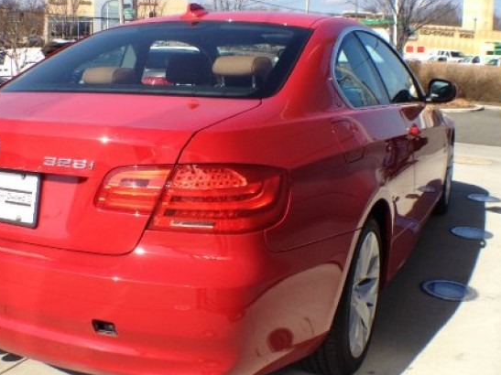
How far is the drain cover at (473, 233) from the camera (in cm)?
565.2
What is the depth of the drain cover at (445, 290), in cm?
427.3
